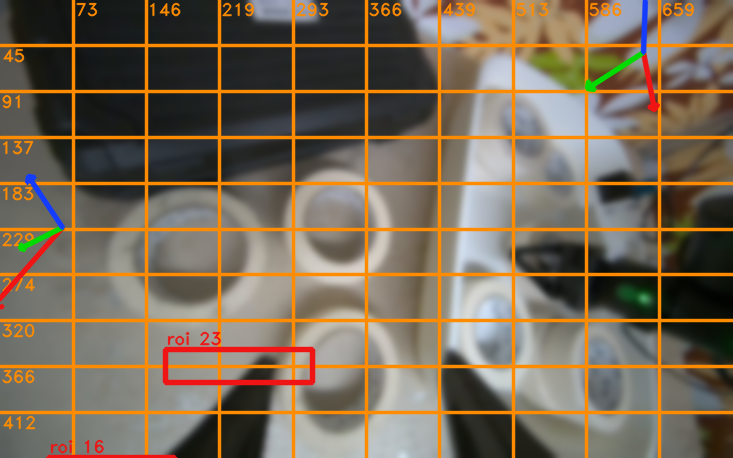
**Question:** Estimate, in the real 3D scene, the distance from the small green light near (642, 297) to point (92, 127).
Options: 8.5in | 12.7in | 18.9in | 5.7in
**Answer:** 18.9in

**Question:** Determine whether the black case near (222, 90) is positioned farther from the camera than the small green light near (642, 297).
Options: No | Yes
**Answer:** No

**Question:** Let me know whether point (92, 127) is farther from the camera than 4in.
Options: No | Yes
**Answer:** Yes

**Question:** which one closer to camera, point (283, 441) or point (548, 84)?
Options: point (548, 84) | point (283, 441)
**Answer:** point (283, 441)

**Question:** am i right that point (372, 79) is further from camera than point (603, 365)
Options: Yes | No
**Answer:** No

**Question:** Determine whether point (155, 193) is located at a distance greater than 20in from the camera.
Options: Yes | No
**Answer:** No

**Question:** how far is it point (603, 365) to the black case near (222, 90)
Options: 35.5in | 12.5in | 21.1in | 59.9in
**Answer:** 21.1in

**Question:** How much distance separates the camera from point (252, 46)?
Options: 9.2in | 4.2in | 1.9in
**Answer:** 9.2in

